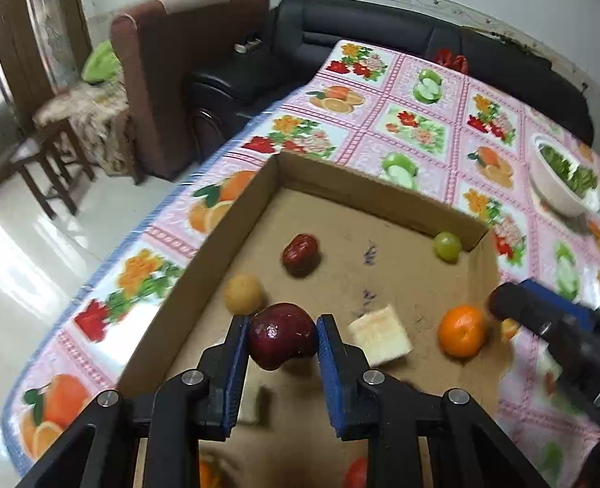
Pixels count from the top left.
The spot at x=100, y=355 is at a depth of 0.156 metres.
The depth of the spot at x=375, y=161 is 0.302 metres.
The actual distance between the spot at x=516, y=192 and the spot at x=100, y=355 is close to 0.477 metres.
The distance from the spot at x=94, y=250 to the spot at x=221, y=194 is 1.279 metres.
